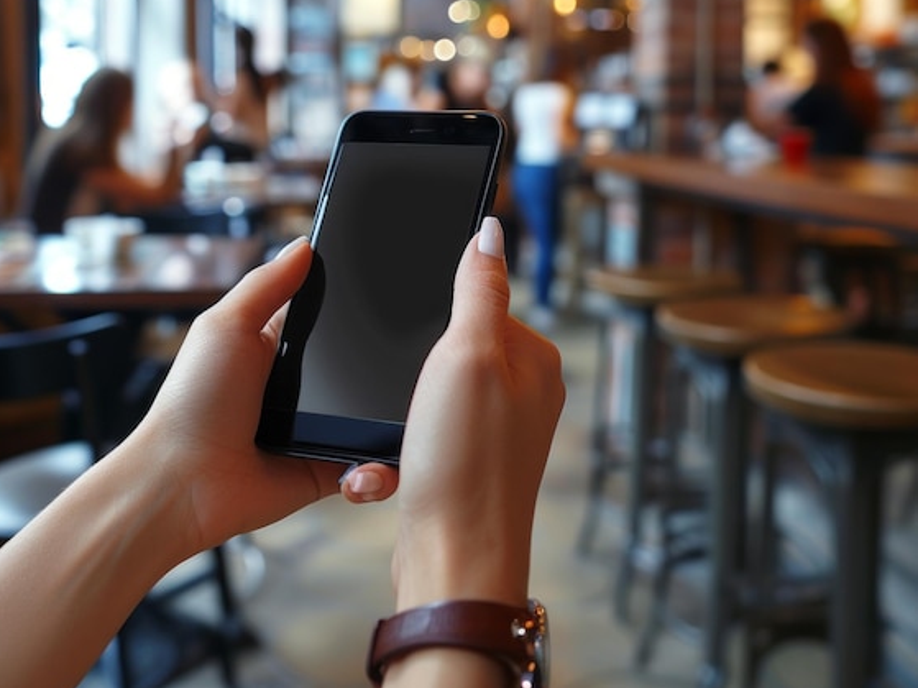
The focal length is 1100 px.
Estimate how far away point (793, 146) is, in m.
3.113
